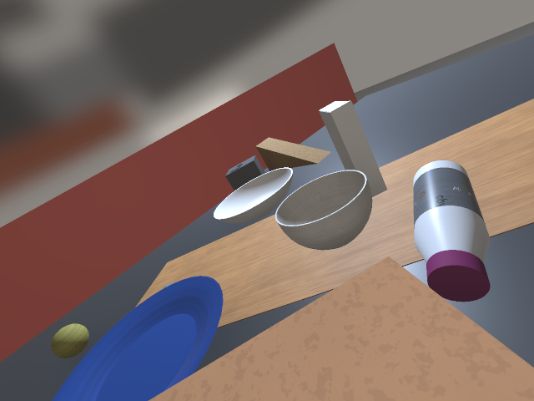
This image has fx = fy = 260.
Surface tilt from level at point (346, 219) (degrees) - 84°
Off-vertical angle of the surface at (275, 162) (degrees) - 0°
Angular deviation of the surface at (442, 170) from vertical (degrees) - 75°
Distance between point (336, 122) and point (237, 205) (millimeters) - 292 mm
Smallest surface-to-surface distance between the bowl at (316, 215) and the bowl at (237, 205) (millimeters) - 81 mm
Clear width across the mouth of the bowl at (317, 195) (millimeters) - 101 mm
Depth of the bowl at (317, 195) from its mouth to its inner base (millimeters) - 48 mm
